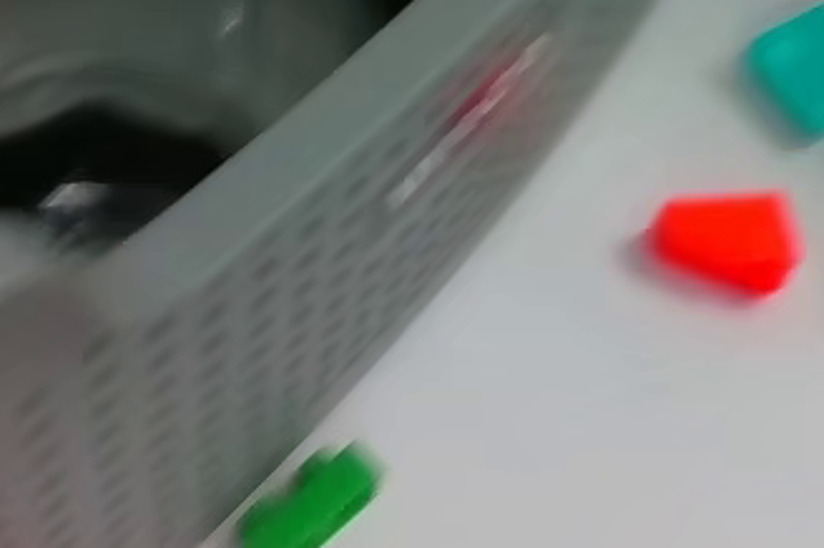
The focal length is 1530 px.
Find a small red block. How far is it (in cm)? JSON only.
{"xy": [729, 240], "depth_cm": 37.6}
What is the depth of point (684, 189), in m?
0.400
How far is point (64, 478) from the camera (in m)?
0.220
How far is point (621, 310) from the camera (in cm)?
37.6
